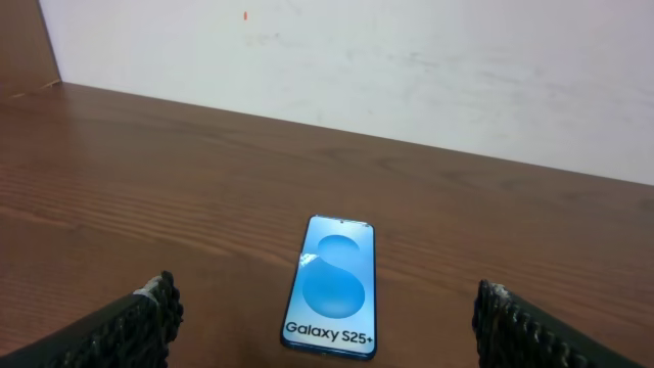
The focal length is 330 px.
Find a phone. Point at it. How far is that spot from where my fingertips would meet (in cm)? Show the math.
Where the fingertips would meet: at (326, 302), depth ≈ 9.5 cm
Phone: at (330, 320), depth ≈ 26.8 cm
Ahead = object depth − fingertip depth = 26.8 − 9.5 = 17.3 cm
Right of the fingertips ≈ 0.2 cm
Down from the fingertips ≈ 7.6 cm
Total distance = √(ahead² + right² + down²) = √(17.3² + 0.2² + 7.6²) = 18.9 cm
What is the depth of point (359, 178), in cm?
47.9
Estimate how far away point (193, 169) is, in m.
0.437
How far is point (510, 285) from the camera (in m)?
0.339
